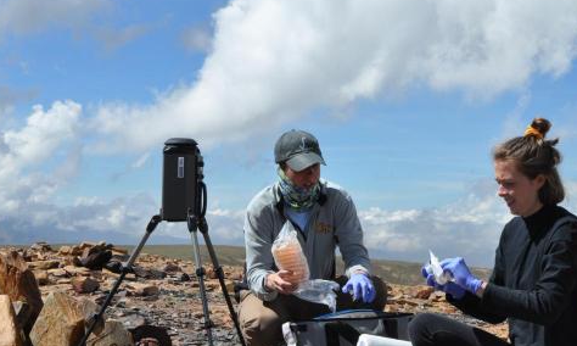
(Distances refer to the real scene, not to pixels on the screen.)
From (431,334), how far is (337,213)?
1754 mm

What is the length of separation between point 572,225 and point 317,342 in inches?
80.0

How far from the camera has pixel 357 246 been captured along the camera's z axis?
687 centimetres

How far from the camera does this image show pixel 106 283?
1410 cm

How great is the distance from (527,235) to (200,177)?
2666 mm

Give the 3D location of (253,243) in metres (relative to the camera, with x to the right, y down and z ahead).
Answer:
(-0.26, 0.53, 6.67)

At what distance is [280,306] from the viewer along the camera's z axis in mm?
6583

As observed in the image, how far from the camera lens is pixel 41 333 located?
8037mm

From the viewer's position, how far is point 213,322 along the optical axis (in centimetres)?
1150

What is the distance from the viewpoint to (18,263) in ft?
29.9

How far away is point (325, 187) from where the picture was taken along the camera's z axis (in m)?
6.85

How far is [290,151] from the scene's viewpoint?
6.50m

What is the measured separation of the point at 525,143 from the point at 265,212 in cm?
241

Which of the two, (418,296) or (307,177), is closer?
(307,177)

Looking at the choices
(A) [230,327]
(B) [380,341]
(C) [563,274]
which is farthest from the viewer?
(A) [230,327]

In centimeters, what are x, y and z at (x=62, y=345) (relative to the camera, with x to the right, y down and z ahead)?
(-200, 153, 787)

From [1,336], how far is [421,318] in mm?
4443

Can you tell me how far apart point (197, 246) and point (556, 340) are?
2822 millimetres

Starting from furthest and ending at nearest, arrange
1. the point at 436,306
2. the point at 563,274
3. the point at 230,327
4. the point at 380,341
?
the point at 436,306 → the point at 230,327 → the point at 380,341 → the point at 563,274

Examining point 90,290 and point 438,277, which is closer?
point 438,277

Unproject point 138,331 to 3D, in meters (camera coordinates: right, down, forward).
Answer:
(-1.41, 1.49, 8.33)

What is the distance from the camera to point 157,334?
843 centimetres

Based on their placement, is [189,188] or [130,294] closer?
[189,188]
